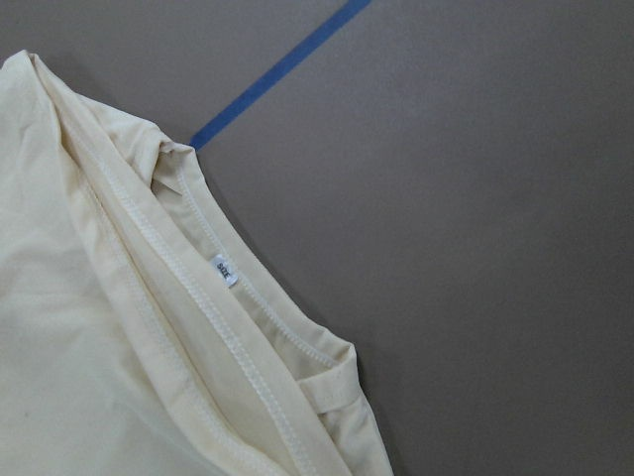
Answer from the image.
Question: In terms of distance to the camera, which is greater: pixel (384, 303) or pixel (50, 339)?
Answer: pixel (50, 339)

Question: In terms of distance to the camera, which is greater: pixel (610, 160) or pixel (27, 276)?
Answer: pixel (27, 276)

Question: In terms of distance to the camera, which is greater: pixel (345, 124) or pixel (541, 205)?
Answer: pixel (345, 124)

